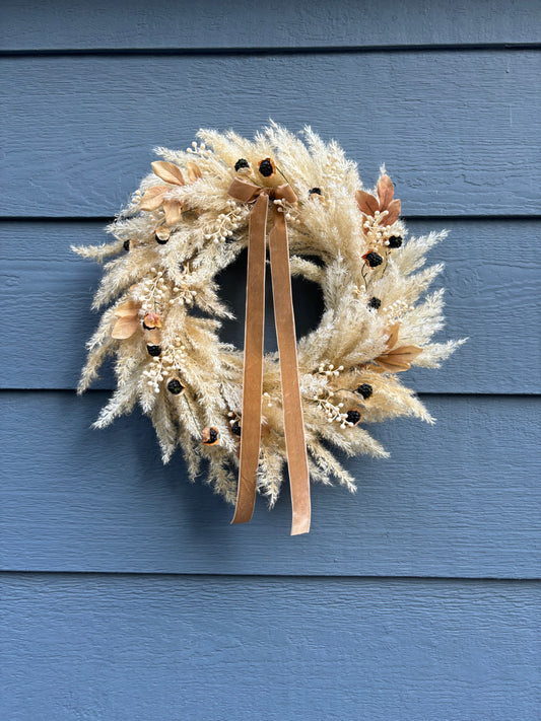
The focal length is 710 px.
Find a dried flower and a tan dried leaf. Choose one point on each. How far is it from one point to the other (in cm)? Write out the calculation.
Dried flower: at (380, 202), depth: about 81.6 cm
Tan dried leaf: at (399, 358), depth: about 79.5 cm
Gap in the image plane: about 18.1 cm
Depth gap = 81.6 - 79.5 = 2.1 cm
Straight-line distance = sqrt(gap in the image plane^2 + depth gap^2) = sqrt(18.1^2 + 2.1^2) = 18.2 cm
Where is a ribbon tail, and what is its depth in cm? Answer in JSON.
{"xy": [253, 362], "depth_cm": 79.0}
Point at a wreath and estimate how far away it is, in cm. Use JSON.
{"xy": [292, 376], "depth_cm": 78.7}
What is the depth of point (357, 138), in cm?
89.2
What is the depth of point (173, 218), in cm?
80.6
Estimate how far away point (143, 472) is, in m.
0.89
